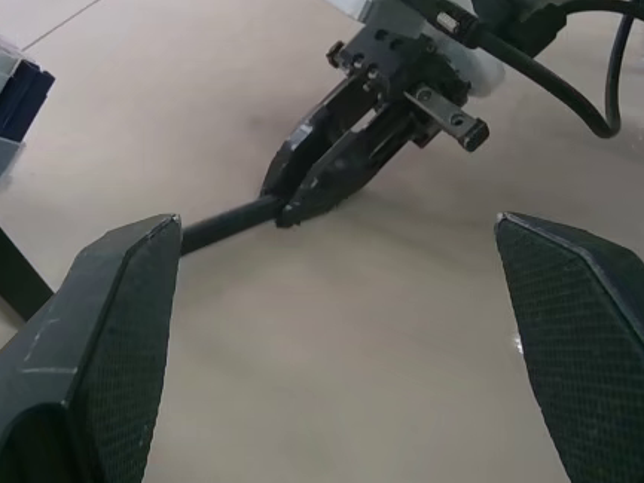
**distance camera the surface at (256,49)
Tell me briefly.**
In camera coordinates, the surface at (256,49) has a depth of 354 millimeters.

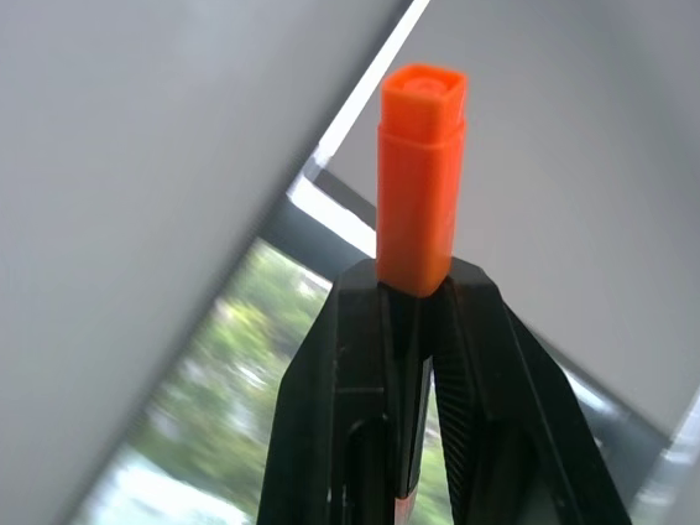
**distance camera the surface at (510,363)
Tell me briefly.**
In camera coordinates, the surface at (510,363) has a depth of 67 millimeters.

